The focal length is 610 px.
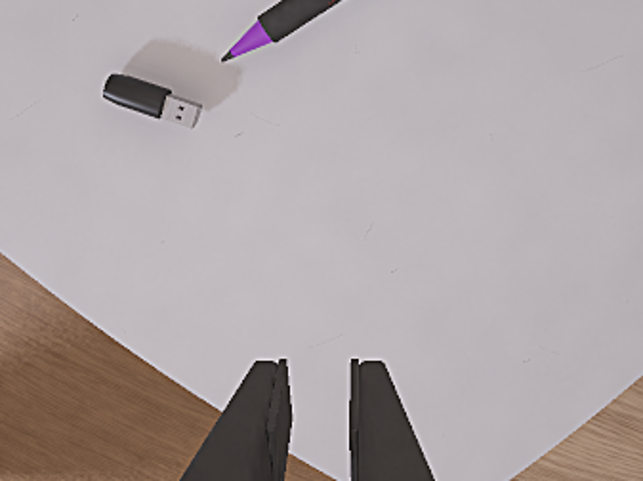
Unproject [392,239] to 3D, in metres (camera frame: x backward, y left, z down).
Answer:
(-0.225, -0.026, 0.000)

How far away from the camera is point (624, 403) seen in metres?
0.257

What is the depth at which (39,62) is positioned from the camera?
0.202m

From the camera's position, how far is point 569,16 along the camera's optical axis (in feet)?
0.605

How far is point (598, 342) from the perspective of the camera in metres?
0.241

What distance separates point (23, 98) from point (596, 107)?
0.212 m

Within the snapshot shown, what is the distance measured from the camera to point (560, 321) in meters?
0.237

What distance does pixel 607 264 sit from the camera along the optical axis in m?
0.224

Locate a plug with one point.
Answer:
(151, 100)

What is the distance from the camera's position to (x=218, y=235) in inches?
8.98

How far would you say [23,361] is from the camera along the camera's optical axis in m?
1.263

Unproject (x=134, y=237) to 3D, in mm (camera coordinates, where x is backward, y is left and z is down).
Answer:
(-231, 73, -1)
